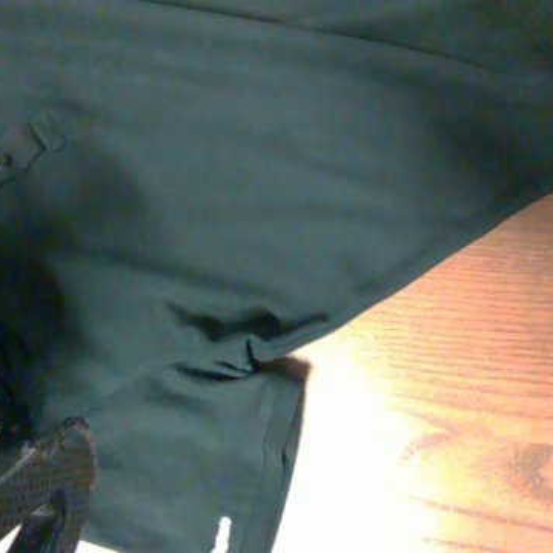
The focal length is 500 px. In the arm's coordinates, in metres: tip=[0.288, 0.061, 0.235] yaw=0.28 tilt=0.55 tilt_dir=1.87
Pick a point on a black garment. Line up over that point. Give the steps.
Black garment: pixel (223, 169)
Going straight down, the gripper lands at: (337, 368)
Error right in the picture ≈ -0.080 m
Error up in the picture ≈ 0.137 m
Picture right, in the arm's axes = (cos(yaw), sin(yaw)) = (cos(0.28), sin(0.28)) = (0.961, 0.276)
Picture up, in the arm's axes = (-sin(yaw), cos(yaw)) = (-0.276, 0.961)
Move = error right × picture right + error up × picture up = -0.080 × (0.961, 0.276) + 0.137 × (-0.276, 0.961) = (-0.115, 0.110) m
Target = tip + move = (0.288, 0.061) + (-0.115, 0.110) = (0.173, 0.171) m
Length of the move = √((-0.115)² + 0.110²) = 0.159 m
Lined up before the move (within 0.02 m)? 0.159 ≥ 0.02, so no
